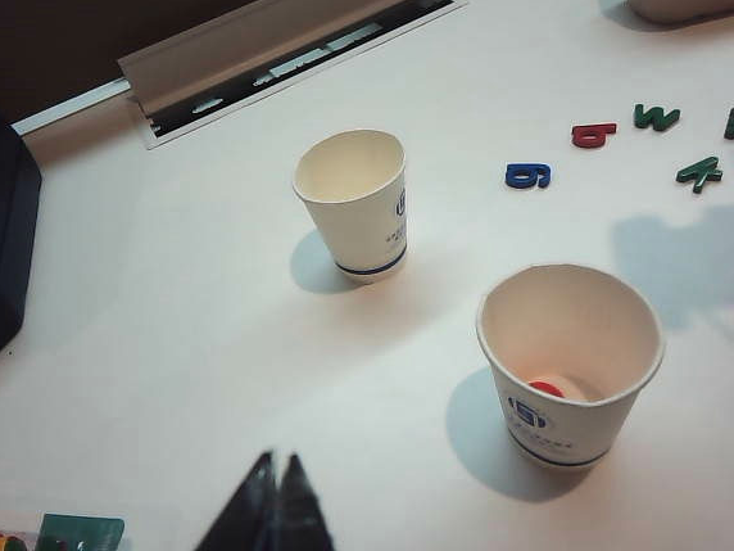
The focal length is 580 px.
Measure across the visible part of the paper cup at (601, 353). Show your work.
Real size ≈ 7.0 cm
Opposite edges: (495, 388), (659, 334)
Size in pixels = √((659 − 495)² + (388 − 334)²) = 173 px
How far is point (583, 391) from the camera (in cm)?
30.5
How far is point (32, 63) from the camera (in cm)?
64.1
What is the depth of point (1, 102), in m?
0.652
